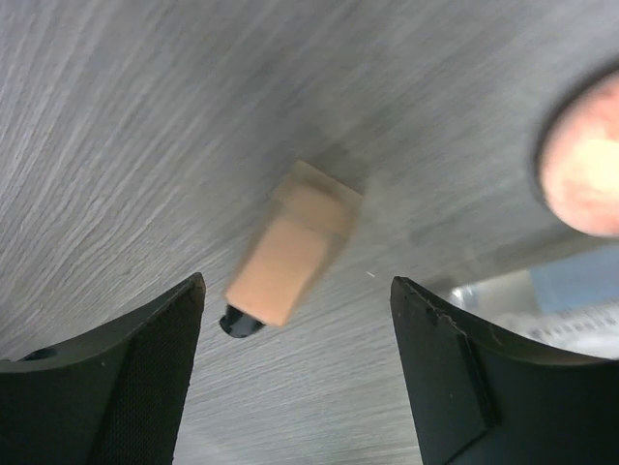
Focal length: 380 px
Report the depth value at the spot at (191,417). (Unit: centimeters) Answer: 33.3
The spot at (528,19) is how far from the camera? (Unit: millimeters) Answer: 108
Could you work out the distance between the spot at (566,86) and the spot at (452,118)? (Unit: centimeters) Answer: 3.4
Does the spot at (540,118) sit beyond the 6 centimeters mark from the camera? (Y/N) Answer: Y
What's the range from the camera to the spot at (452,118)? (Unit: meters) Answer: 0.130
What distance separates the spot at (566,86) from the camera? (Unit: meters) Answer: 0.116
